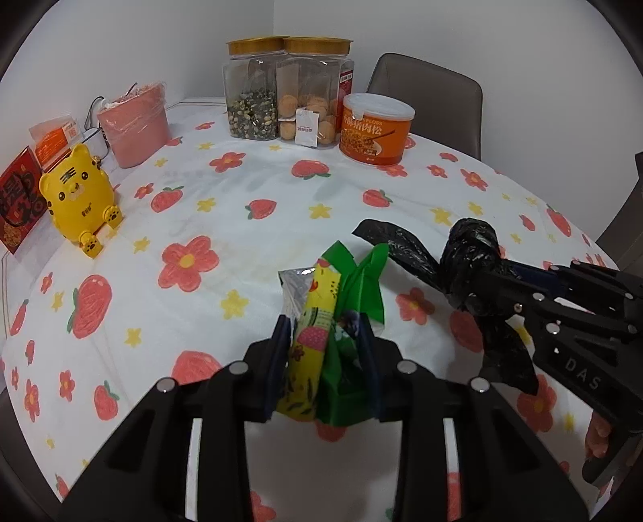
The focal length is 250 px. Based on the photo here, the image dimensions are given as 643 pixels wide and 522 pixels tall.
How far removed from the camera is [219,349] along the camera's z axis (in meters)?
0.17

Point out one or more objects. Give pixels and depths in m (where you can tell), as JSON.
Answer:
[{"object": "orange tin", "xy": [375, 128], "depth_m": 0.282}, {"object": "yellow tiger toy", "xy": [78, 196]}, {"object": "red box", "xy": [16, 201]}, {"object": "pink tub", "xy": [135, 128], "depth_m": 0.279}, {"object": "worktop", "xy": [241, 192], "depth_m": 0.279}]

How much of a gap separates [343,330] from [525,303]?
99 mm

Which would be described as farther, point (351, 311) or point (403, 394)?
point (351, 311)

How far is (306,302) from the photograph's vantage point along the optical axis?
110mm

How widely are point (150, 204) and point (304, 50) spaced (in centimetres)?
28.7

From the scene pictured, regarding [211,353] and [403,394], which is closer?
[403,394]

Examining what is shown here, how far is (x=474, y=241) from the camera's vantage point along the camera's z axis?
141mm

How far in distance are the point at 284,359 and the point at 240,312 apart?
0.362ft

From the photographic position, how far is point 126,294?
0.19 metres

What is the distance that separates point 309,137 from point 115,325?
34.9 centimetres

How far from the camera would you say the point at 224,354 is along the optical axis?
0.554 feet

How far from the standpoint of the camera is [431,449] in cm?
4.2

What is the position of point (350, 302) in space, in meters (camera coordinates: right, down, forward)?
(0.013, 0.020, 0.118)

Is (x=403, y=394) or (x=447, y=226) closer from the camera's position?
(x=403, y=394)

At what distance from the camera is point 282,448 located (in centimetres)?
13.1

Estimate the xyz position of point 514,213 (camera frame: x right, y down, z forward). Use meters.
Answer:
(0.305, -0.077, 0.303)

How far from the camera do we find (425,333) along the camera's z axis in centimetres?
18.9
